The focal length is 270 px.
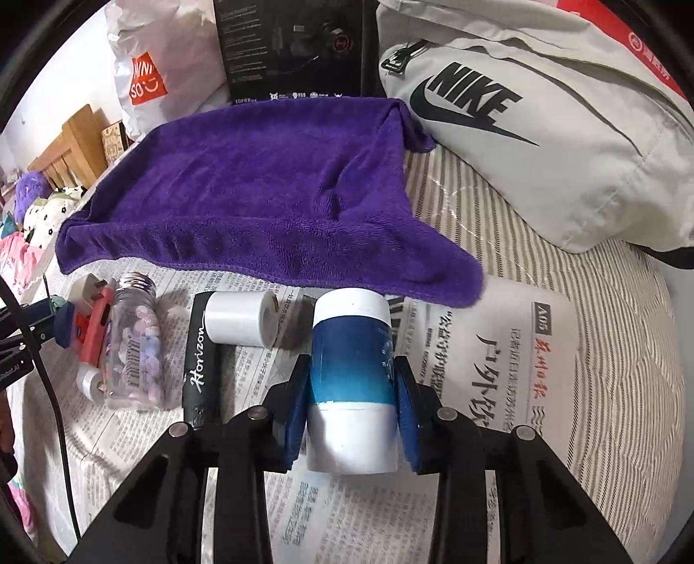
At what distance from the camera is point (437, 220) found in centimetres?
18.6

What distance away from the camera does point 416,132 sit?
0.229 m

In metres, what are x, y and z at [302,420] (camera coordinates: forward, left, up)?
(0.086, 0.018, -0.044)

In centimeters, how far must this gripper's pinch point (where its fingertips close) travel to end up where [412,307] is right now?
4.7

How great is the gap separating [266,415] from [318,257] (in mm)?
88

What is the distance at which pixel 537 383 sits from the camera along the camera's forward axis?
11.7 cm

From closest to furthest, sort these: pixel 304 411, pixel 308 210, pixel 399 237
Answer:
pixel 304 411 → pixel 399 237 → pixel 308 210

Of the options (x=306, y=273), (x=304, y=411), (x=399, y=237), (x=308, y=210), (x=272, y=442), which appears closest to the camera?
(x=272, y=442)

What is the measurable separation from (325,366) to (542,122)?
20.9 cm

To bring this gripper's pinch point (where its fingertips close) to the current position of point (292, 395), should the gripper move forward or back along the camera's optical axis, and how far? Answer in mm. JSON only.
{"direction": "back", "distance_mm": 47}

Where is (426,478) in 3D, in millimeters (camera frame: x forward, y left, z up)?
(101, -35, -87)

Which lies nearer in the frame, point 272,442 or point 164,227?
point 272,442

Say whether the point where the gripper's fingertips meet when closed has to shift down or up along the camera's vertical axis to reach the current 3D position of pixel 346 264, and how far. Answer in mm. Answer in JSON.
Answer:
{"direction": "up", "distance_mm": 53}

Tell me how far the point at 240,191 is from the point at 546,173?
241mm

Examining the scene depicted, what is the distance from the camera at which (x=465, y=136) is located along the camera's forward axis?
191 mm

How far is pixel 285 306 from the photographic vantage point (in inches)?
5.84

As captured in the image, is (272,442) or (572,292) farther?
(572,292)

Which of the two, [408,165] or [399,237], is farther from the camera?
[408,165]

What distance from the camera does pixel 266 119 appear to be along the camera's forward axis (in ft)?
0.818

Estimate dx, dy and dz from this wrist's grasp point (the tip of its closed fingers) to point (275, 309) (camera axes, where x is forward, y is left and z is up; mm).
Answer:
(8, 42, 29)

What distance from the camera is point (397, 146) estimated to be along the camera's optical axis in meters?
0.175

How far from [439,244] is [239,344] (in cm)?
11.2

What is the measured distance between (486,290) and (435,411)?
9.9 cm

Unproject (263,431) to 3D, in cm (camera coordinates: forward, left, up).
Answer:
(6.7, 2.6, -3.9)

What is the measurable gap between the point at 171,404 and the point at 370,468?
117 millimetres

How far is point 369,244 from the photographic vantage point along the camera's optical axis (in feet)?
0.425

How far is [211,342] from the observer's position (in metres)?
0.127
